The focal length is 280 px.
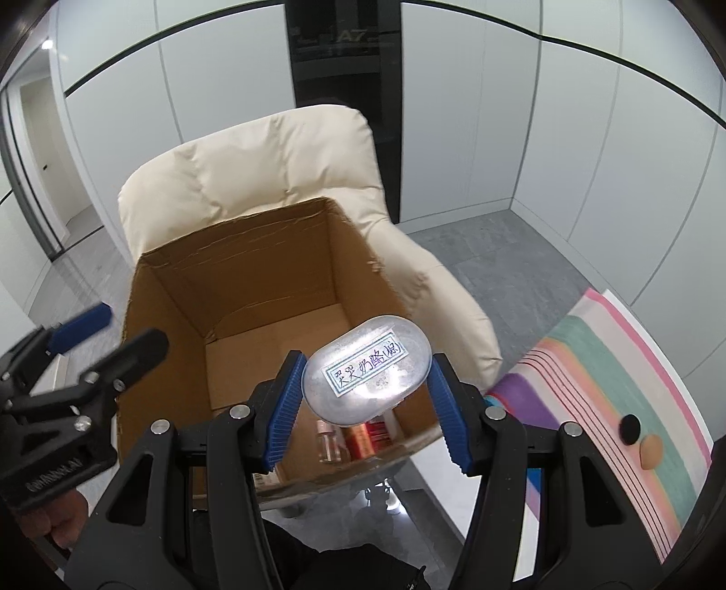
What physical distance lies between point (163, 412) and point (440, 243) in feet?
4.044

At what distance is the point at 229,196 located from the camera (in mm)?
462

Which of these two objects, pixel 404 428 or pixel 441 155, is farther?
pixel 441 155

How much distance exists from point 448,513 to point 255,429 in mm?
312

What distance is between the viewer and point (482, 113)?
956 mm

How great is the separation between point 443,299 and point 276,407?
1.068ft

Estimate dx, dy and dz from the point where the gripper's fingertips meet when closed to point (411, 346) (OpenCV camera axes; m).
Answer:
(0.019, -0.011, -0.017)

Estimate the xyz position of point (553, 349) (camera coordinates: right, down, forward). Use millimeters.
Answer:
(308, 103, 371)

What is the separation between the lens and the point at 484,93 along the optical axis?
88.7 centimetres

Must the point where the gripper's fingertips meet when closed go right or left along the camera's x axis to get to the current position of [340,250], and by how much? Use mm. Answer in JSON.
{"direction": "left", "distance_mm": 32}

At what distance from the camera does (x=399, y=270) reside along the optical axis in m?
0.435

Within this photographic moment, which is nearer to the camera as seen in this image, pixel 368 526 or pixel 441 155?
pixel 368 526

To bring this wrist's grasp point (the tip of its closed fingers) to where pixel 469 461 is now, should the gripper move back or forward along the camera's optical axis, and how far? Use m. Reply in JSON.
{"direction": "back", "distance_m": 0.070}

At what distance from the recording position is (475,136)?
1.035 metres

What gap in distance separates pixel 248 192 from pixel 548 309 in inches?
44.44

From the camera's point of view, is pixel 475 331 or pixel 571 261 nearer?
pixel 475 331

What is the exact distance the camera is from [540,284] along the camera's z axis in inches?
41.73

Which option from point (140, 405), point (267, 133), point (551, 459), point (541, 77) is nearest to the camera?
point (551, 459)

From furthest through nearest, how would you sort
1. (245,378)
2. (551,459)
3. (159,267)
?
(245,378) → (159,267) → (551,459)

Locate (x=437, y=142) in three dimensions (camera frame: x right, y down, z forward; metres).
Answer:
(0.298, -0.582, 1.004)

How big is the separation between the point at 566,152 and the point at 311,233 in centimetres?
128.2

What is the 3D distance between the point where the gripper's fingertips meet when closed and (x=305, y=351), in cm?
33.2

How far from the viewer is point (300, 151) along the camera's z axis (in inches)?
18.49

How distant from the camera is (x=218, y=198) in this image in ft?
1.492

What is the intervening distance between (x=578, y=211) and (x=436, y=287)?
3.799 ft

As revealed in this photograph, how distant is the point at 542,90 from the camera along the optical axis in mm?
881

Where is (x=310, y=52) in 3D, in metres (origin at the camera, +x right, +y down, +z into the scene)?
(-0.161, -0.703, 0.614)
